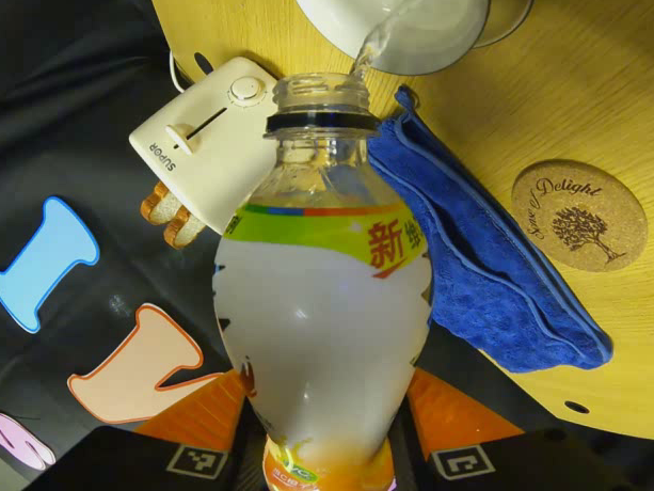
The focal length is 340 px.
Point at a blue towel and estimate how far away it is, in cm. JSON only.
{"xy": [508, 306], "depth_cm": 30.9}
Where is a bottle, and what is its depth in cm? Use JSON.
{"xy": [323, 258], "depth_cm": 8.4}
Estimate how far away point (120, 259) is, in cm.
59.6
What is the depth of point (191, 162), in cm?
33.0
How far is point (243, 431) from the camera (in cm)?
8.9
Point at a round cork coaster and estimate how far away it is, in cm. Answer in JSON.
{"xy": [574, 208], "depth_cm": 18.6}
